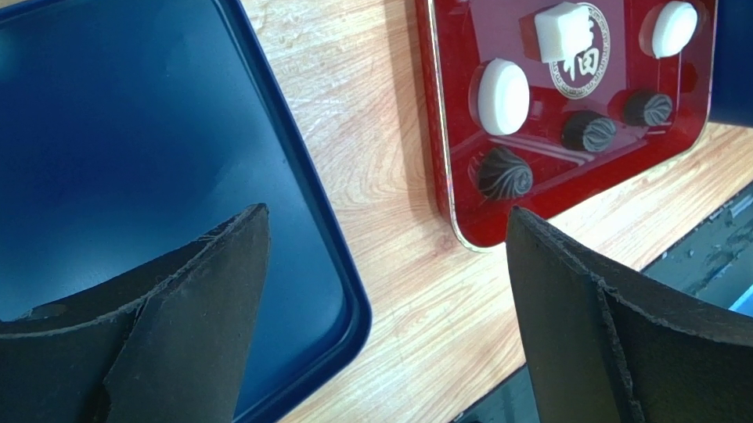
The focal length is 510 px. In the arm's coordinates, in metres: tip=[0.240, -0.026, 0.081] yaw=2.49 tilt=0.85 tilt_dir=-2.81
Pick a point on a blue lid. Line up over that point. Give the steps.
Blue lid: pixel (59, 141)
Spot straight below the gripper: (292, 171)
Error right in the picture ~ -0.082 m
Error up in the picture ~ 0.020 m
Picture right, in the arm's axes = (cos(yaw), sin(yaw)) = (cos(2.49), sin(2.49)) = (-0.795, 0.606)
Picture up, in the arm's axes = (-sin(yaw), cos(yaw)) = (-0.606, -0.795)
Move = error right * picture right + error up * picture up = -0.082 * (-0.795, 0.606) + 0.020 * (-0.606, -0.795) = (0.053, -0.066) m
Target = tip + move = (0.240, -0.026) + (0.053, -0.066) = (0.293, -0.092) m
Length of the move = sqrt(0.053**2 + (-0.066)**2) = 0.085 m
Lined up already (within 0.02 m)? 0.085 >= 0.02, so no
